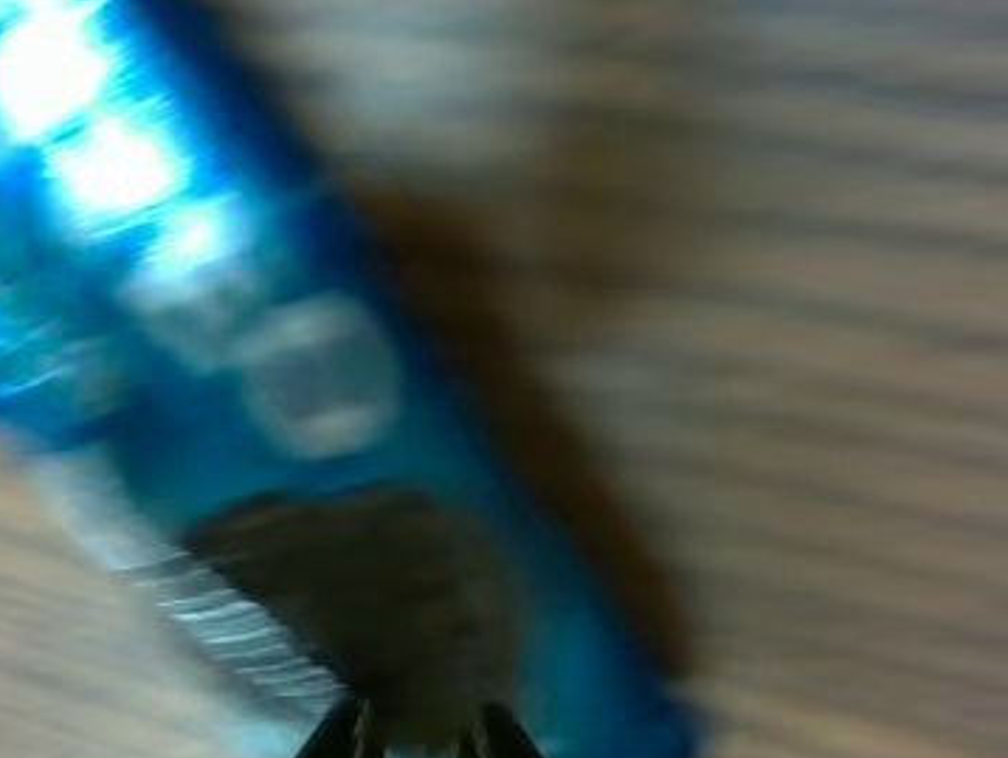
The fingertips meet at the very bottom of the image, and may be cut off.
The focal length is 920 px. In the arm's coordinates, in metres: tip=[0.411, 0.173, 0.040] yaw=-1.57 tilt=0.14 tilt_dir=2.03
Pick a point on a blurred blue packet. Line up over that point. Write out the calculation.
Blurred blue packet: pixel (130, 277)
Where the gripper would land: (444, 556)
Error right in the picture ~ -0.040 m
Error up in the picture ~ 0.037 m
Picture right, in the arm's axes = (cos(yaw), sin(yaw)) = (cos(-1.57), sin(-1.57)) = (0.001, -1.000)
Picture up, in the arm's axes = (-sin(yaw), cos(yaw)) = (1.000, 0.001)
Move = error right * picture right + error up * picture up = -0.040 * (0.001, -1.000) + 0.037 * (1.000, 0.001) = (0.037, 0.040) m
Target = tip + move = (0.411, 0.173) + (0.037, 0.040) = (0.448, 0.213) m
Length of the move = sqrt(0.037**2 + 0.040**2) = 0.054 m
Lined up to begin with (within 0.02 m)? 0.054 >= 0.02, so no
